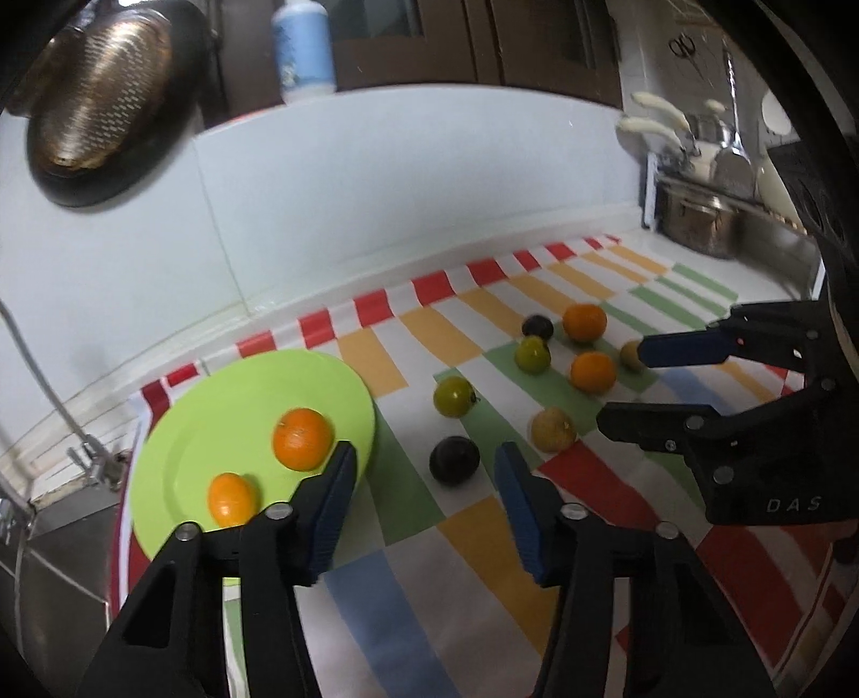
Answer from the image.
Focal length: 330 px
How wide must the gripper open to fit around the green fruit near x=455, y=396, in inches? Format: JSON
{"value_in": 1.1}
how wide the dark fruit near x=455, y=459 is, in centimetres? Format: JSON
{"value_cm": 2.9}
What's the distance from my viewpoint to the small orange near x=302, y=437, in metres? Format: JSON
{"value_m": 0.183}
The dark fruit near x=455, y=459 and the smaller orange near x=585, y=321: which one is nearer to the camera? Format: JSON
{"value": "dark fruit"}
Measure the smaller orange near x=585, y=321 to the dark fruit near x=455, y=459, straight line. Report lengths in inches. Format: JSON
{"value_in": 6.5}
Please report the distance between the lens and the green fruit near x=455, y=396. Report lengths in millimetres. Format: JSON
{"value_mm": 215}
